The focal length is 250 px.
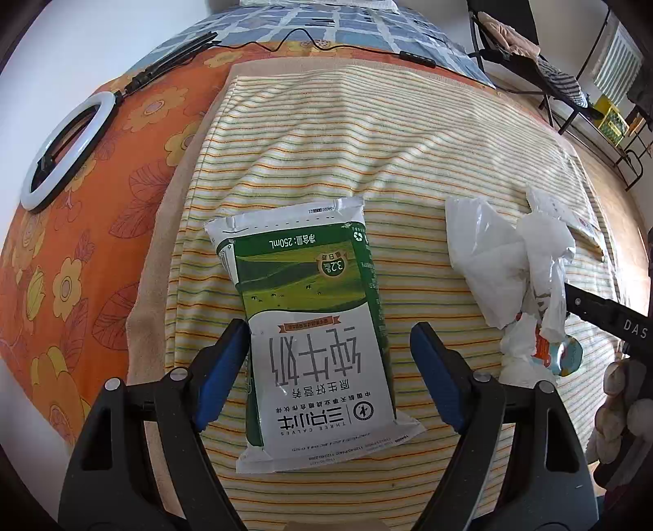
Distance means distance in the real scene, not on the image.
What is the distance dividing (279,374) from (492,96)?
0.454m

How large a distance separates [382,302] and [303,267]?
5.7 centimetres

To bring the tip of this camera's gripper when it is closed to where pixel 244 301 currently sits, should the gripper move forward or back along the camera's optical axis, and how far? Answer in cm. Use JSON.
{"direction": "back", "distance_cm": 1.8}

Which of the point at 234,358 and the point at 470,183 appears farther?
the point at 470,183

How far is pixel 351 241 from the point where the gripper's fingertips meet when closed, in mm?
45

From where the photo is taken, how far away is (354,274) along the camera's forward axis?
0.124 m

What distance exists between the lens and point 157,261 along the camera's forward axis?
0.149 m

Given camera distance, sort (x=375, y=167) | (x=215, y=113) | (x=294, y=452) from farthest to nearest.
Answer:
(x=215, y=113)
(x=375, y=167)
(x=294, y=452)

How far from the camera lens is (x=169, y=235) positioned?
0.514 ft

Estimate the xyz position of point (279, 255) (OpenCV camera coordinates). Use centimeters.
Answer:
(-2.4, -0.1, 12.3)

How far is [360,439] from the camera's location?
0.094 metres

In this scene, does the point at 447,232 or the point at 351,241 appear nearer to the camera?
the point at 351,241

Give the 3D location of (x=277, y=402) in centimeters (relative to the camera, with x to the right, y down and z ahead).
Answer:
(-2.2, 6.4, 9.6)

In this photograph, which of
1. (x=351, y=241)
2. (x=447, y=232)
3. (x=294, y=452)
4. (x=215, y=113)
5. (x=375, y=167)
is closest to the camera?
(x=294, y=452)

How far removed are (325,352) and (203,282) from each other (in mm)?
88

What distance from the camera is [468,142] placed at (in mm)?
217

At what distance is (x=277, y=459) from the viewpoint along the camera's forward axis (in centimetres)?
8.6

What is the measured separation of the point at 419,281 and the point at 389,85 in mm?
235

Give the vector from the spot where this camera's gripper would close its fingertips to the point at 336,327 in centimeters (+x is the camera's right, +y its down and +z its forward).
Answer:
(0.4, -0.3, -1.8)

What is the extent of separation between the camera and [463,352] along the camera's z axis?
140mm

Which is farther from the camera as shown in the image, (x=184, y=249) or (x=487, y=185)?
(x=487, y=185)

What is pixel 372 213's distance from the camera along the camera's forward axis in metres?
0.172

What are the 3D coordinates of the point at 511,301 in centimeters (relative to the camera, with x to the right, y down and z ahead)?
(11.9, 2.8, 13.0)

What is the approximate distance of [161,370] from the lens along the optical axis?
11.8cm

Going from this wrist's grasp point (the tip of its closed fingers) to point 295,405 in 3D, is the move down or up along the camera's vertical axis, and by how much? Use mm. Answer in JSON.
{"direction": "down", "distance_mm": 30}

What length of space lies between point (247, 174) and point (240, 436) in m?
0.177

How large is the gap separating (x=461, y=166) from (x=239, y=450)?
28.0 centimetres
